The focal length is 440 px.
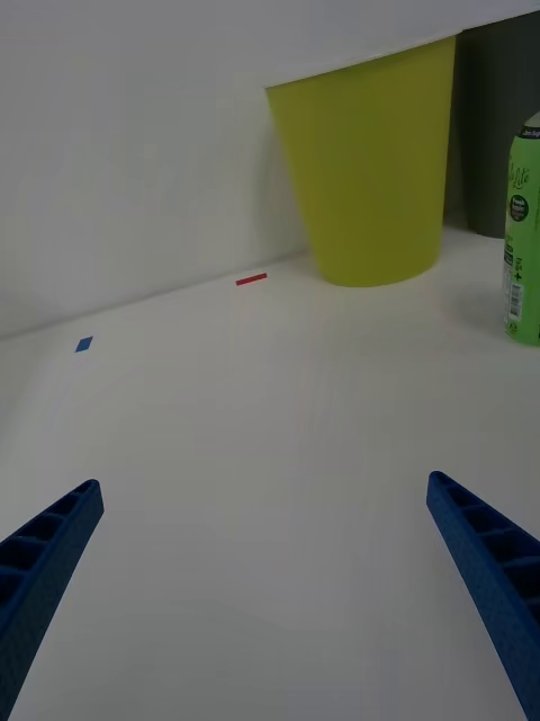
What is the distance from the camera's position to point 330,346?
441mm

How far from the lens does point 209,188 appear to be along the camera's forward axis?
2.005ft

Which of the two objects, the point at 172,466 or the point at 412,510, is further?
the point at 172,466

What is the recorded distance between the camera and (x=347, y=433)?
0.329m

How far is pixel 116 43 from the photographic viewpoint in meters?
0.516

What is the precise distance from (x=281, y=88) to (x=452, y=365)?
1.018ft

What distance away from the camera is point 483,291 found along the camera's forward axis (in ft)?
1.501

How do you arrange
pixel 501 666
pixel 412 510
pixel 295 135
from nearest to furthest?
pixel 501 666 → pixel 412 510 → pixel 295 135

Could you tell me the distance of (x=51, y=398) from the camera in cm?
50.5

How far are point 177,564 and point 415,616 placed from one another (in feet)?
0.455

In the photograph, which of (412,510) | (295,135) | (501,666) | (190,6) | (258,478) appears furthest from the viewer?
(190,6)

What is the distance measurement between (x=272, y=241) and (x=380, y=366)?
0.338m

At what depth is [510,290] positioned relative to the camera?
358 millimetres

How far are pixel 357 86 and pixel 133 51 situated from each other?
0.299 m

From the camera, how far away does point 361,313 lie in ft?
1.576

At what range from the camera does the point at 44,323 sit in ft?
2.305

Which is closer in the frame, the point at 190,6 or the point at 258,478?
the point at 258,478

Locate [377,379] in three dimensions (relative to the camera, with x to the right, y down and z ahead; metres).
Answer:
(0.093, 0.014, 0.377)

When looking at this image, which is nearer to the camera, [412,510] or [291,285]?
[412,510]

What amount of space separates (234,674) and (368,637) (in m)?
0.066

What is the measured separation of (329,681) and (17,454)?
1.185 feet

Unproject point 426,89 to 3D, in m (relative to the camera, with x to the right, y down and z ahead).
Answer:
(0.147, -0.254, 0.407)

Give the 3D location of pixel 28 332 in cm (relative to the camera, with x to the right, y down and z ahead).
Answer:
(-38.5, -4.8, 70.6)
